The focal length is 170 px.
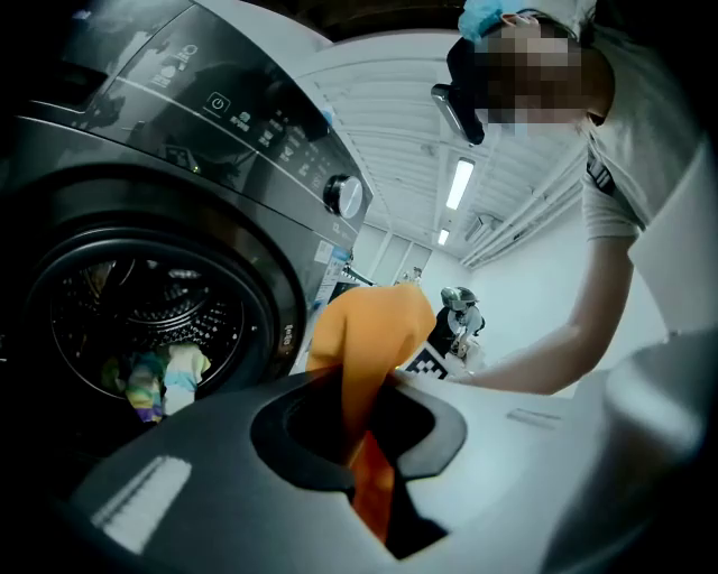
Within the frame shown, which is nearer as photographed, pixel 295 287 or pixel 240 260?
pixel 240 260

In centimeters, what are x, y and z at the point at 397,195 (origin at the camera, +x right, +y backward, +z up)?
(99.3, -337.9, 192.8)

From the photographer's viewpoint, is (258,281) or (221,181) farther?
(258,281)

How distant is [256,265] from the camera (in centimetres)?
18.4

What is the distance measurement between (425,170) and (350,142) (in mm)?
1271

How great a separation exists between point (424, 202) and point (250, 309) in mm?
3755

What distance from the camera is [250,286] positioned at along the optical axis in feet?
0.633

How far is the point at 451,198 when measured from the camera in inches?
81.69

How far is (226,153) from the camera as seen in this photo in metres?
0.097

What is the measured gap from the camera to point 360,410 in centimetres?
8.4

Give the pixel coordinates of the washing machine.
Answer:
(224, 135)

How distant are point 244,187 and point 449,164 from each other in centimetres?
256.2

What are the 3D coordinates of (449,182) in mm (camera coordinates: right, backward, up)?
(1388, -2009, 1456)

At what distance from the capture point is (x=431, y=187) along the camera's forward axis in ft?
8.402

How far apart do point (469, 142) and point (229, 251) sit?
93.12 inches

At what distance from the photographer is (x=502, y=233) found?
2.235 meters

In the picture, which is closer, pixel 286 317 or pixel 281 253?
pixel 281 253

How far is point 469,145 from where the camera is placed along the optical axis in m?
1.326
